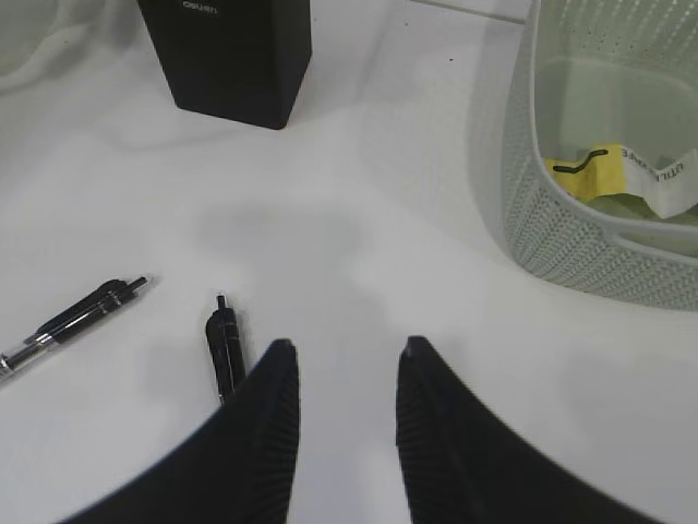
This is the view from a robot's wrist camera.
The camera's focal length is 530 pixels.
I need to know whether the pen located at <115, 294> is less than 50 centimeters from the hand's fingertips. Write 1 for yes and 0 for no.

1

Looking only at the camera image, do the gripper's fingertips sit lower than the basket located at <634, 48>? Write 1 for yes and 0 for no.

1

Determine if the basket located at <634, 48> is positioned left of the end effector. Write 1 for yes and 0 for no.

0

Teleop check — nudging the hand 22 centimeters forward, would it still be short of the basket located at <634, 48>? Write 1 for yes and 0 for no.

1

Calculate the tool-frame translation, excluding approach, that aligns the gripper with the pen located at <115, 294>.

11.8 centimeters to the left; 6.8 centimeters down

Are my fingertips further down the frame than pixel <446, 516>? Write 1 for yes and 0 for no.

0

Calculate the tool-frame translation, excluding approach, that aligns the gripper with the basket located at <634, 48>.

19.8 centimeters to the right; 4.1 centimeters up

